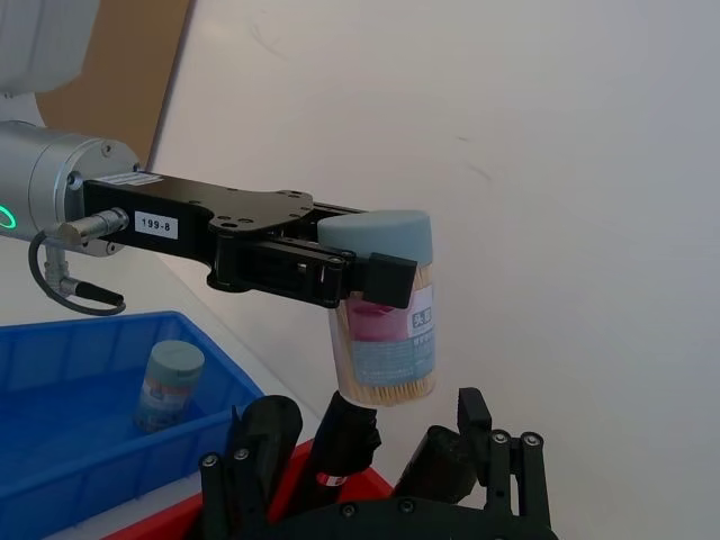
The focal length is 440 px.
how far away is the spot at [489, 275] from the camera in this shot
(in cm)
42.1 cm.
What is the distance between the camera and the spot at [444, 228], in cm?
44.9 cm.
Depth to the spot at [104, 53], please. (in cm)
64.7 cm.
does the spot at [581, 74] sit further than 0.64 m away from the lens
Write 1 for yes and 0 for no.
0
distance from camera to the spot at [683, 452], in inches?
13.0 in.
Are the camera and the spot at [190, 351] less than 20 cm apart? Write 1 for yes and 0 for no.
0
